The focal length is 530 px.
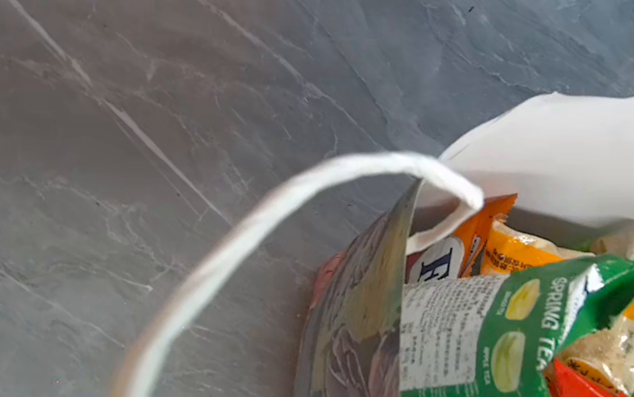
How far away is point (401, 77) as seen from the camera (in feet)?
1.592

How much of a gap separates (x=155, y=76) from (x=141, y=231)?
115mm

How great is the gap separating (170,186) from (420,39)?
0.270 meters

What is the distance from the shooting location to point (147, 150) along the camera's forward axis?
398 millimetres

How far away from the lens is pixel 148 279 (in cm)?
36.7

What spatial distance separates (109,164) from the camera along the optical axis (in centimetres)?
38.8

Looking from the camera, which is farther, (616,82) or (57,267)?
(616,82)

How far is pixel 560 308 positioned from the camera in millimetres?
142

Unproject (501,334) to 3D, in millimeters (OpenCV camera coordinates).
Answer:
(55, 38, 151)

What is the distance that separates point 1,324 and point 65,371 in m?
0.044

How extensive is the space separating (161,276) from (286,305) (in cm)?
8.4

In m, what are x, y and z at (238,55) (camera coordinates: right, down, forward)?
(-0.061, -0.109, 0.448)

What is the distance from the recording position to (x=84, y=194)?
1.234 ft

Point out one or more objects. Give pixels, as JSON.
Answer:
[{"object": "white cord handle", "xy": [168, 321]}]

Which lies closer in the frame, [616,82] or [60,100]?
[60,100]

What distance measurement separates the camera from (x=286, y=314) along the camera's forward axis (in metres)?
0.382

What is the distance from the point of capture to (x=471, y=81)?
0.509m
